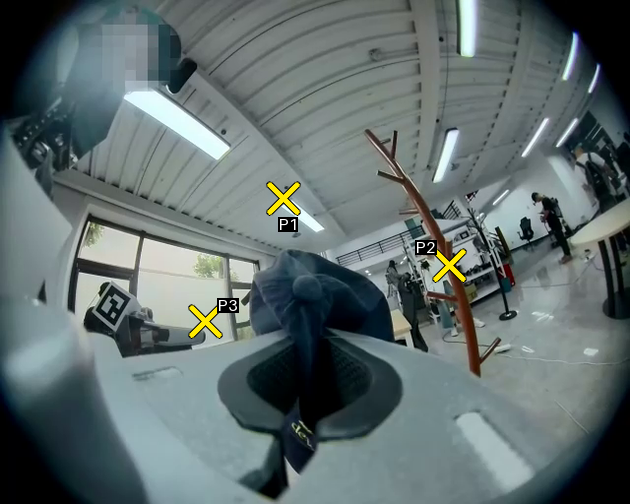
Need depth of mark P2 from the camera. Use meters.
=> 0.32 m
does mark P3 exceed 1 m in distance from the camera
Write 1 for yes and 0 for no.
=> 1
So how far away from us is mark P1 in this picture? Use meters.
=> 2.34 m
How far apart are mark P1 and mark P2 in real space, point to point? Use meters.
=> 2.42 m
